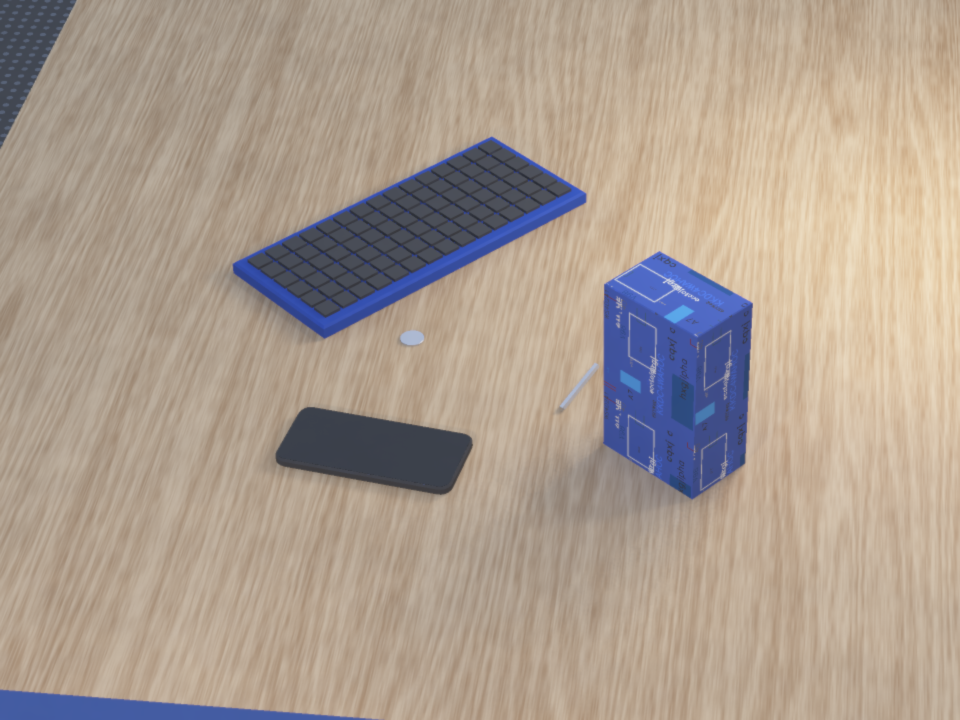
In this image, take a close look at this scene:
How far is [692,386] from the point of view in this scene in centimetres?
191.7

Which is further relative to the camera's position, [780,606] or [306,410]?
[306,410]

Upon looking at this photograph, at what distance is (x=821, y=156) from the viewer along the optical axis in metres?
2.362

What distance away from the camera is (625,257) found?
2.243 meters

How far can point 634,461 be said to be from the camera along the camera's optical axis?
2018mm

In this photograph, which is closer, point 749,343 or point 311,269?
point 749,343

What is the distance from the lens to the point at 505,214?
2.271 m

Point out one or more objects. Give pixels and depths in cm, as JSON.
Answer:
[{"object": "box", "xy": [676, 373], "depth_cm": 192.4}, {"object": "coin", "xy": [412, 338], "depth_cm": 215.4}]

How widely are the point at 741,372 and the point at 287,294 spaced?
1.448 feet

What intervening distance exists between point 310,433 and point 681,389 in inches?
12.38

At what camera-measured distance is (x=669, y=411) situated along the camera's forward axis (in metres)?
1.953

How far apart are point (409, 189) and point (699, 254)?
27.2 centimetres

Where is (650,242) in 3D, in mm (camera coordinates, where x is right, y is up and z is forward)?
(151, 104, 2260)

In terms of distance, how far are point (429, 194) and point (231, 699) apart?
630 millimetres

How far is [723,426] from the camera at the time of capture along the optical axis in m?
1.967

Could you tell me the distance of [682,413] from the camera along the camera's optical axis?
6.370 ft

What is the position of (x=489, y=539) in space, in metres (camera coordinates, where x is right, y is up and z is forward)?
(0.007, -0.138, 1.953)

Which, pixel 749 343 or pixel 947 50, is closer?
pixel 749 343
